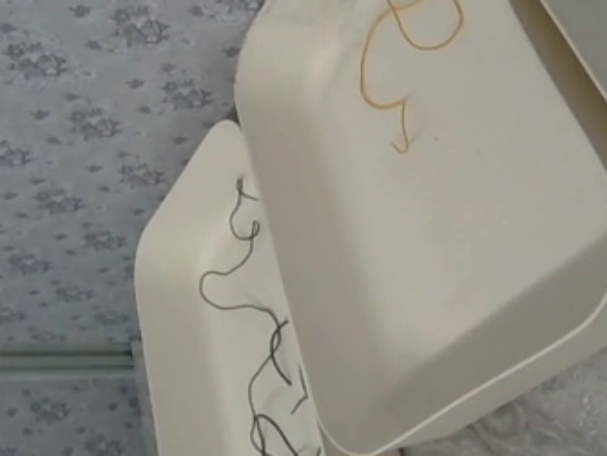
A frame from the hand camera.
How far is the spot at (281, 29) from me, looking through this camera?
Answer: It's about 0.596 metres away.
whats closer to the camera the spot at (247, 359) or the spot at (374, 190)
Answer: Going with the spot at (374, 190).
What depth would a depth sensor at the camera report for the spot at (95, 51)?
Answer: 0.581 metres from the camera.
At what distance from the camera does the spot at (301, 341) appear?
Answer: It's 0.488 metres away.
